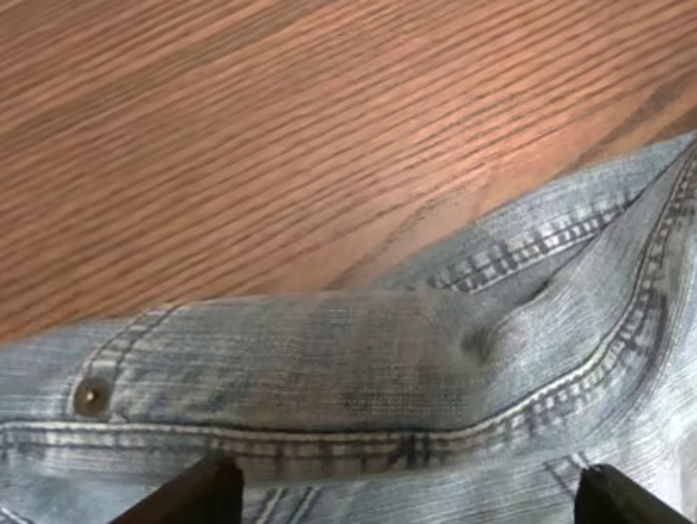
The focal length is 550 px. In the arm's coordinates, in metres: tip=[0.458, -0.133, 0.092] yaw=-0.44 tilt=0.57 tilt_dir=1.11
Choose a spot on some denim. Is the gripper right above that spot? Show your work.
Denim: pixel (677, 324)
Spot straight below the gripper: (406, 421)
Offset right in the image ≈ 0.090 m
Offset up in the image ≈ 0.032 m
Image right, in the arm's axes = (cos(yaw), sin(yaw)) = (cos(-0.44), sin(-0.44)) = (0.905, -0.426)
Image up, in the arm's axes = (-sin(yaw), cos(yaw)) = (0.426, 0.905)
Move = offset right × image right + offset up × image up = 0.090 × (0.905, -0.426) + 0.032 × (0.426, 0.905) = (0.095, -0.009) m
Goal = tip + move = (0.458, -0.133) + (0.095, -0.009) = (0.553, -0.142) m
Distance to move = √(0.095² + (-0.009)²) = 0.095 m
Lined up (within 0.02 m)? 0.095 ≥ 0.02, so no
